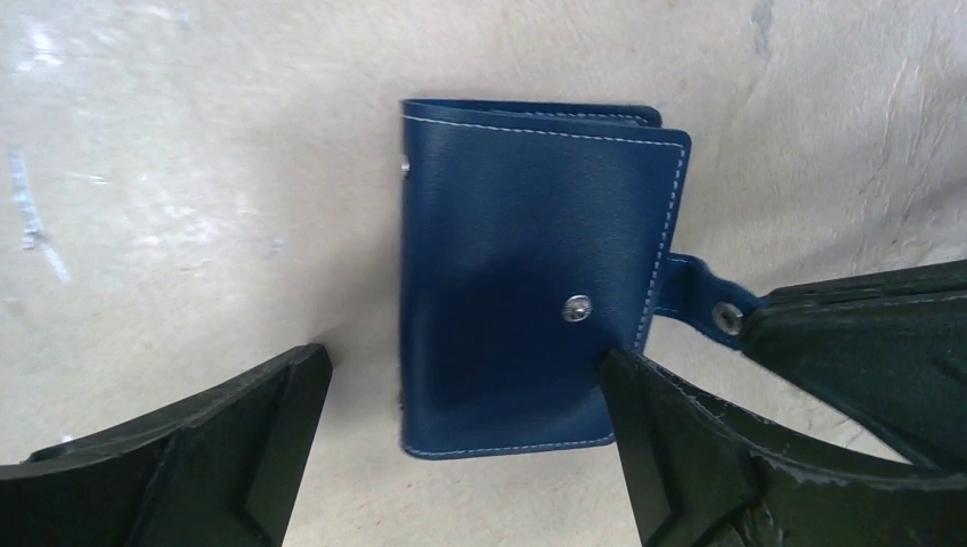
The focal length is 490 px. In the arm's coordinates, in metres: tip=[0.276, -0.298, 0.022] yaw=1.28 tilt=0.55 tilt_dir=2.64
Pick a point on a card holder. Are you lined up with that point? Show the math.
Card holder: pixel (545, 272)
Going straight down, the gripper lands at: (464, 358)
Error right in the picture ≈ 0.022 m
Error up in the picture ≈ 0.028 m
Picture right, in the arm's axes = (cos(yaw), sin(yaw)) = (cos(1.28), sin(1.28)) = (0.287, 0.958)
Picture up, in the arm's axes = (-sin(yaw), cos(yaw)) = (-0.958, 0.287)
Move = error right × picture right + error up × picture up = 0.022 × (0.287, 0.958) + 0.028 × (-0.958, 0.287) = (-0.021, 0.029) m
Goal = tip + move = (0.276, -0.298) + (-0.021, 0.029) = (0.255, -0.269) m
Distance to move = √((-0.021)² + 0.029²) = 0.036 m
Lined up (within 0.02 m)? 0.036 ≥ 0.02, so no
